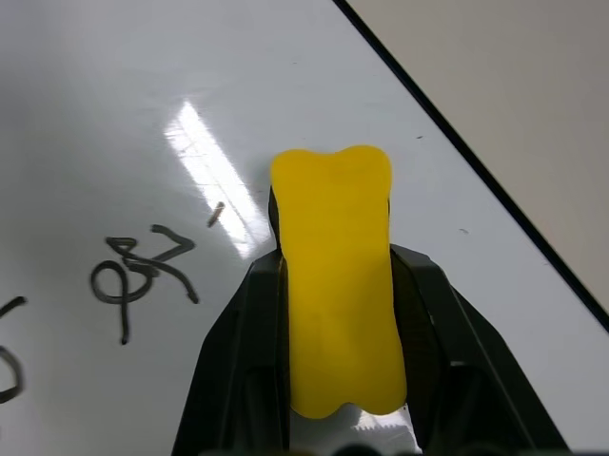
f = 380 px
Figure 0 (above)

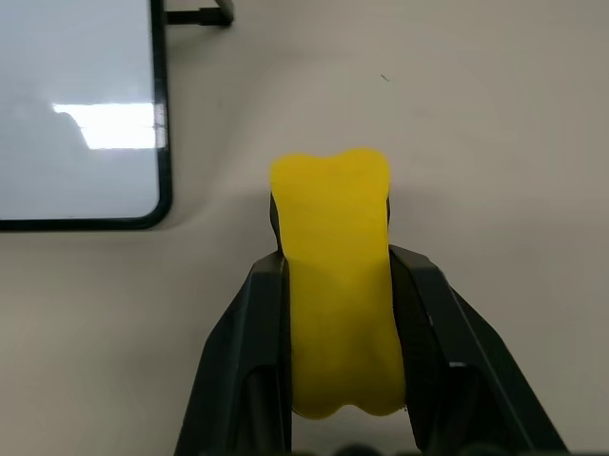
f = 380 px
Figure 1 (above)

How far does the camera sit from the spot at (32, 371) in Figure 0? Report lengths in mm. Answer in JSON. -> {"estimate_mm": 92}
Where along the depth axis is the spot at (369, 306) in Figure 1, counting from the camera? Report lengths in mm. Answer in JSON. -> {"estimate_mm": 82}
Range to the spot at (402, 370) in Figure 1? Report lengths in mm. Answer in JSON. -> {"estimate_mm": 78}
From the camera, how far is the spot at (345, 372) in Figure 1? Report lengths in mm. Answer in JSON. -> {"estimate_mm": 78}
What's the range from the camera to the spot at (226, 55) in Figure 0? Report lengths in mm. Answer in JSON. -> {"estimate_mm": 122}
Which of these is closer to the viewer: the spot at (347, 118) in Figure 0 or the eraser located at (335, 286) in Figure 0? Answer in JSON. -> {"estimate": "eraser located at (335, 286) in Figure 0"}
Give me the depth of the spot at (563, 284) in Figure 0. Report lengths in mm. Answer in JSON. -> {"estimate_mm": 115}
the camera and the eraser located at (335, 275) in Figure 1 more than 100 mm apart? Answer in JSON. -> {"estimate": false}
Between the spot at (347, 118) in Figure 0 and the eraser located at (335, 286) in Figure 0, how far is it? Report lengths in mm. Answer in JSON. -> {"estimate_mm": 63}
